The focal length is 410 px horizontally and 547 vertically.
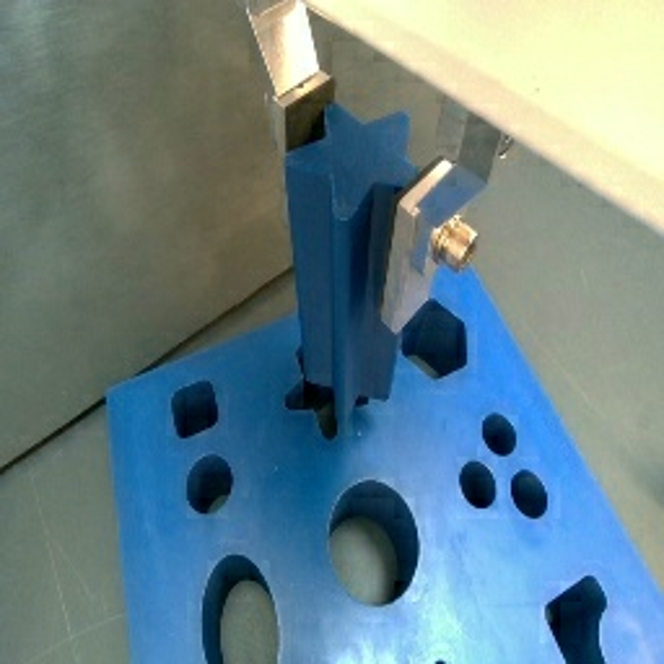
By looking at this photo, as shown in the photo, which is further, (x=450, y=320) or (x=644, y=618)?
(x=450, y=320)

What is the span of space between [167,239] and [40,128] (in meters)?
0.082

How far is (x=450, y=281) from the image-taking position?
0.263 meters

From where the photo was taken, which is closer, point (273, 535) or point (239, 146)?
point (273, 535)

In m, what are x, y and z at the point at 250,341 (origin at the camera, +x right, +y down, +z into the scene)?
(-0.043, 0.003, 0.237)

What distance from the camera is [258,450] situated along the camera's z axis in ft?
0.687

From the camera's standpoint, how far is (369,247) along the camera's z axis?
5.14 inches

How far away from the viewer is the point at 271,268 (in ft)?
1.016

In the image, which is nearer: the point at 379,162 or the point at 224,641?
the point at 379,162

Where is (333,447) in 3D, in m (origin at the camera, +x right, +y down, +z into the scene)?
(0.005, 0.044, 0.212)

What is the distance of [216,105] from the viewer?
0.900 feet

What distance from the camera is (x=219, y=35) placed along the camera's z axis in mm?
269

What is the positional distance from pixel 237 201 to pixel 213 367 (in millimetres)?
105

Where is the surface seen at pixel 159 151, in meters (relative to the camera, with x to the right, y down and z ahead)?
(-0.107, -0.089, 0.261)

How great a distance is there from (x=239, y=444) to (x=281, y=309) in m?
0.113

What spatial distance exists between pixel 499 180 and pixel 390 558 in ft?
0.940

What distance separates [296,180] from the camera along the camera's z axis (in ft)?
0.404

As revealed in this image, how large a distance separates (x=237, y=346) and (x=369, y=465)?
0.297 feet

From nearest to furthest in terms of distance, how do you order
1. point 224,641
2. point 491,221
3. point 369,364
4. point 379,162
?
1. point 379,162
2. point 369,364
3. point 224,641
4. point 491,221

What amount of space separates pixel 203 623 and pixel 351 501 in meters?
0.085

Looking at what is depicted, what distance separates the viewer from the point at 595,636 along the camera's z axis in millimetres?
182

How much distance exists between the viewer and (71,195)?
9.50 inches

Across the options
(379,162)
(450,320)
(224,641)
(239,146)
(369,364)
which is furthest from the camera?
(239,146)
